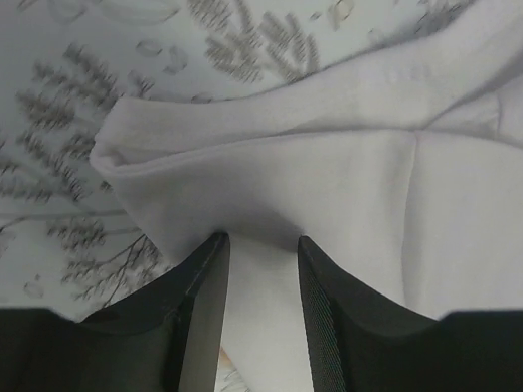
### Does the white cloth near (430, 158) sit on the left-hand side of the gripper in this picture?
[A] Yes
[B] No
B

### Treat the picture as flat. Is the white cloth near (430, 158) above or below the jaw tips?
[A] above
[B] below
A

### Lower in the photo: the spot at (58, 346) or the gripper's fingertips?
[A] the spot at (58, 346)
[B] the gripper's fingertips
A

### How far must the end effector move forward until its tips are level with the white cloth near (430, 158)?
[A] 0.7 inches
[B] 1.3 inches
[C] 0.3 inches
B

